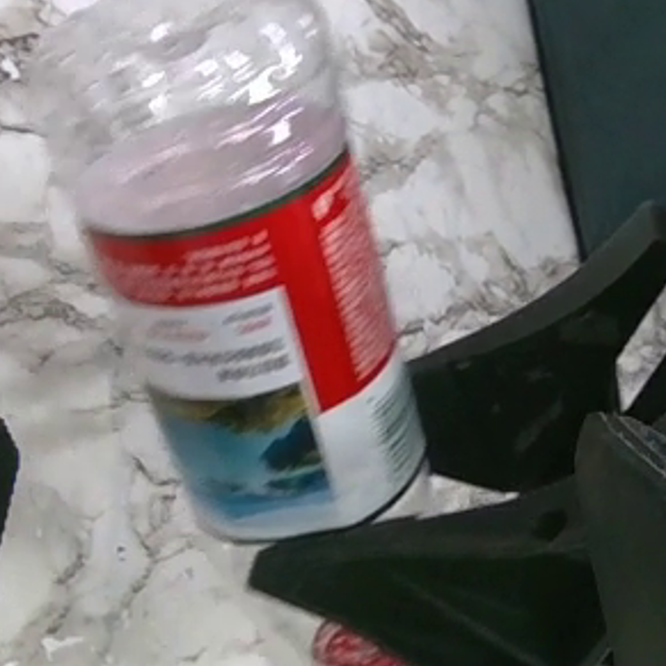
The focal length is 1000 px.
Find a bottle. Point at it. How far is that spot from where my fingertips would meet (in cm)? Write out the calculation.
Where the fingertips would meet: at (292, 436), depth ≈ 14.9 cm
Bottle: at (186, 76), depth ≈ 19.1 cm
Ahead = object depth - fingertip depth = 19.1 - 14.9 = 4.2 cm
Right of the fingertips ≈ -2.3 cm
Down from the fingertips ≈ -6.4 cm
Straight-line distance = √(ahead² + right² + down²) = √(4.2² + (-2.3)² + (-6.4)²) = 8.0 cm
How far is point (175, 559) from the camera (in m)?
0.430
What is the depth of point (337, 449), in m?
0.228
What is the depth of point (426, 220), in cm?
58.0
